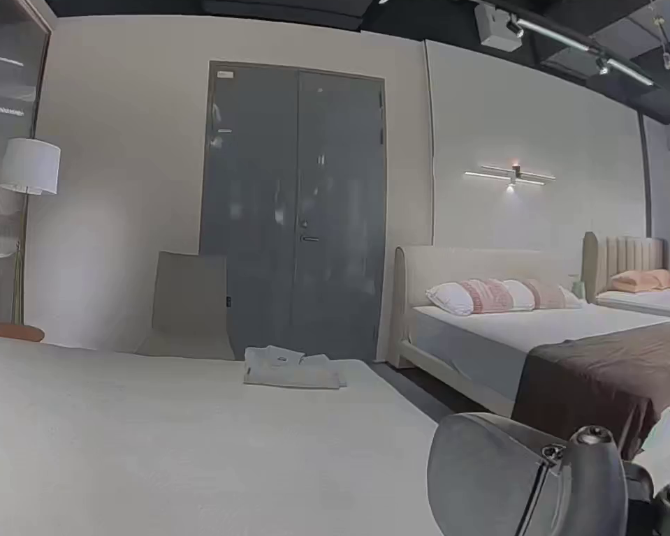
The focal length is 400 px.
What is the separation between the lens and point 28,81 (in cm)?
207.9

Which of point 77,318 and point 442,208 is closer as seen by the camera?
point 77,318

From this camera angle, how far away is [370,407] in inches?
41.47

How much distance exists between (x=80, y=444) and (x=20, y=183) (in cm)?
185.5

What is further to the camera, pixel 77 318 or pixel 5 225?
pixel 77 318

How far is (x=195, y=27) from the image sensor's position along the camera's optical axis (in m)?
2.632

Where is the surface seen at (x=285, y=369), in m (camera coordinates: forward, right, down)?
(1.169, -0.138, 0.305)

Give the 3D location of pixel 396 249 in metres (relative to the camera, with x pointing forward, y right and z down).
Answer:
(3.214, 0.498, -0.141)

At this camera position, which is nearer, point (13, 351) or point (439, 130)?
point (13, 351)

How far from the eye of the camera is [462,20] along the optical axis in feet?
11.222

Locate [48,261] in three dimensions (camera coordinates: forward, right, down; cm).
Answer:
(235.6, -205.3, -0.8)

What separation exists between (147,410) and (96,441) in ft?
0.645

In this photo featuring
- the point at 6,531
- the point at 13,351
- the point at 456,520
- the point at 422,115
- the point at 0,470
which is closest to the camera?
the point at 456,520

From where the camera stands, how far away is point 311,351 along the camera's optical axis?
3119mm

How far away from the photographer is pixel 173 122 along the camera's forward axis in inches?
104.00

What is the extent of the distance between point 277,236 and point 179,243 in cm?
73.8

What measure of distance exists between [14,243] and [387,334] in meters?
2.977

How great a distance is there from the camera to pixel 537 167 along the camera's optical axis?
3.686 metres

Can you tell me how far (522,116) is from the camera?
362.0cm

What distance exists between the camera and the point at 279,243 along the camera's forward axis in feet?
9.736

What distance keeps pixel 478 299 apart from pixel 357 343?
1.018 meters

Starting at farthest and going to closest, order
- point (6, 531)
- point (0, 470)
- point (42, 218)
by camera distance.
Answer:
point (42, 218) → point (0, 470) → point (6, 531)

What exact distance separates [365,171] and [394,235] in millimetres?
563
